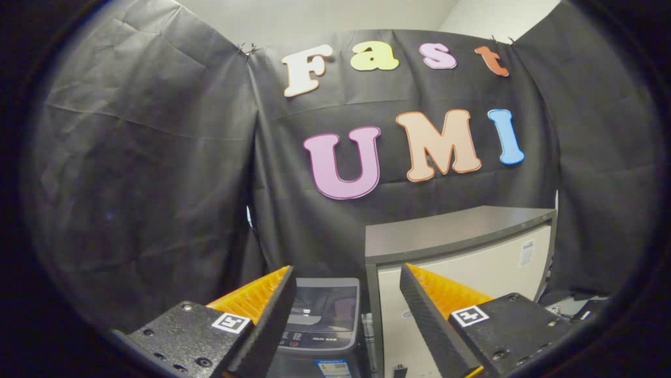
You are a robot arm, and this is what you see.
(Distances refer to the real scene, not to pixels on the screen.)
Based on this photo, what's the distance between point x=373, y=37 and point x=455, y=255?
1170 mm
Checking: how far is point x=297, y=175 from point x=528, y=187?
1053 mm
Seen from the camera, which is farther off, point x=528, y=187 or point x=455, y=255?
point x=528, y=187
